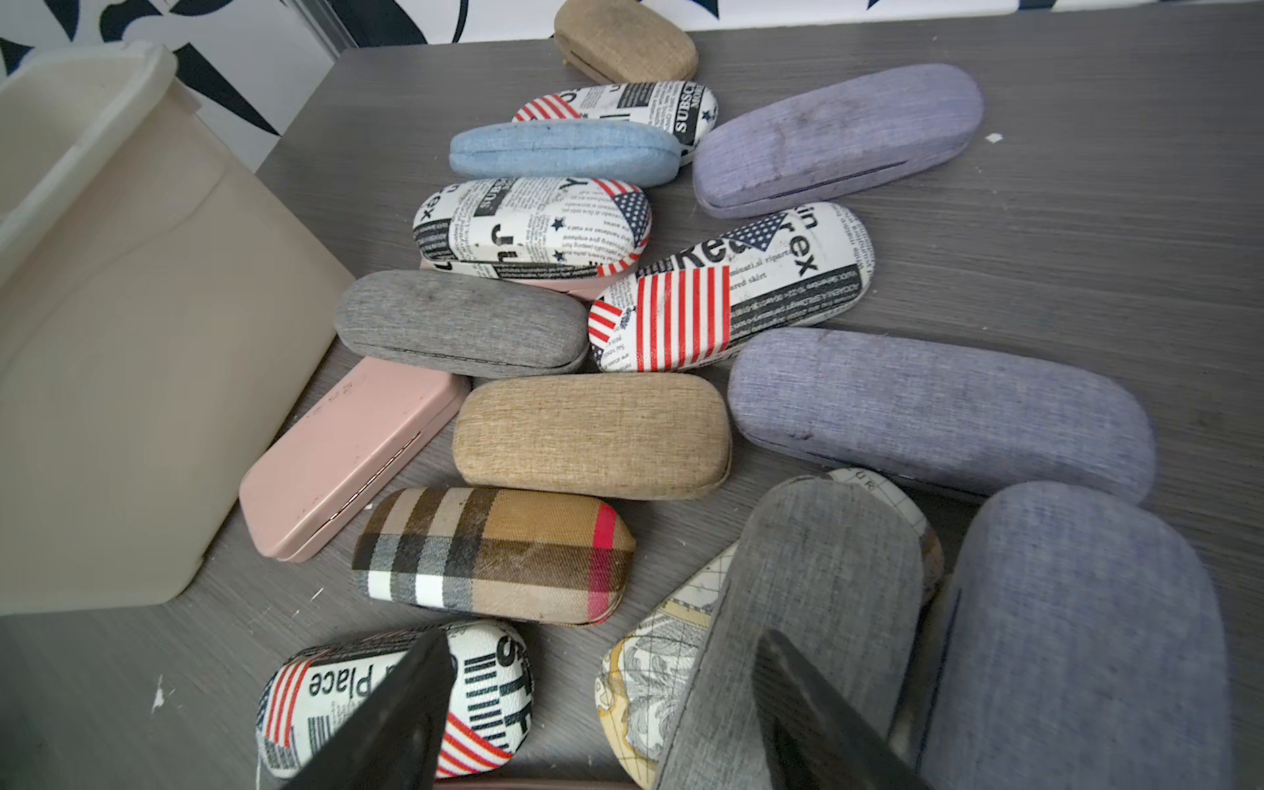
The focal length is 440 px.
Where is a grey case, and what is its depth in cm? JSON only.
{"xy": [432, 319], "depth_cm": 25.8}
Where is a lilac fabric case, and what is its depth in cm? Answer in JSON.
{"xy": [844, 138], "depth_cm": 24.9}
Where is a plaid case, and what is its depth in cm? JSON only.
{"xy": [498, 552], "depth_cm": 21.6}
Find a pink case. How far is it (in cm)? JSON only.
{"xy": [318, 475], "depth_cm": 27.7}
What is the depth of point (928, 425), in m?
0.18
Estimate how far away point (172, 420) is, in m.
0.26
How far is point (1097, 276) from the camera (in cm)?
22.1
